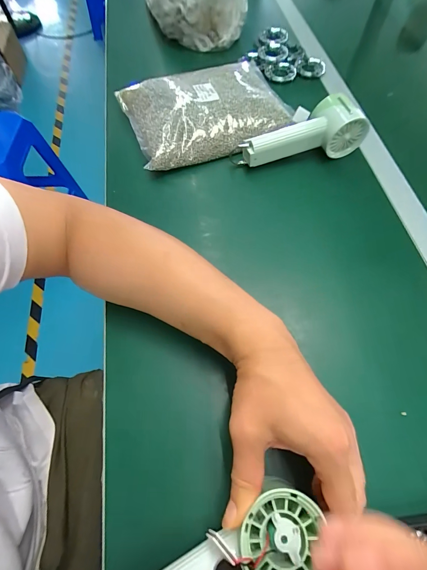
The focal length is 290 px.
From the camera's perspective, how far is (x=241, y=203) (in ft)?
1.541

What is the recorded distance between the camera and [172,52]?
2.096 feet

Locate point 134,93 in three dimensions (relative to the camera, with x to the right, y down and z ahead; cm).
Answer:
(-12.6, -30.4, 45.8)

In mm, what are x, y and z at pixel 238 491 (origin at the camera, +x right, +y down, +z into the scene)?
(18, 147, 205)

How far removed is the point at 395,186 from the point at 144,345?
1.523 ft

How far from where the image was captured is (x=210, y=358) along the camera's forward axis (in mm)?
304

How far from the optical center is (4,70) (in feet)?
5.207

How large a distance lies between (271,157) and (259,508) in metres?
0.409

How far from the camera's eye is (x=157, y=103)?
0.437 metres

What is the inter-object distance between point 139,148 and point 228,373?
0.343 metres

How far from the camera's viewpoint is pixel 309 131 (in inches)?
15.99

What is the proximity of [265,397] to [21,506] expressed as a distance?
11.36 inches

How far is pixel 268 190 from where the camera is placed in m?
0.437

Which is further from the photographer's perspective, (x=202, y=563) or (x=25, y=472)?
(x=25, y=472)

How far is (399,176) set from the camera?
17.96 inches

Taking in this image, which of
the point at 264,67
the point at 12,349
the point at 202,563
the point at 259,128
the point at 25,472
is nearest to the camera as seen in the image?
the point at 202,563

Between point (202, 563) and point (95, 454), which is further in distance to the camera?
point (95, 454)

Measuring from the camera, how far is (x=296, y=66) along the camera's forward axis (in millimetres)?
525

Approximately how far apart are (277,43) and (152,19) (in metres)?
0.275

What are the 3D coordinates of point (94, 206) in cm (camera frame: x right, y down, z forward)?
(-12.4, -8.2, 30.1)

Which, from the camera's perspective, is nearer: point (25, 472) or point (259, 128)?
point (25, 472)

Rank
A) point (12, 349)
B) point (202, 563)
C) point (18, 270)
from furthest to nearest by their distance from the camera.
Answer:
point (12, 349) > point (18, 270) > point (202, 563)

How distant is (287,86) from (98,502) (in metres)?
0.722
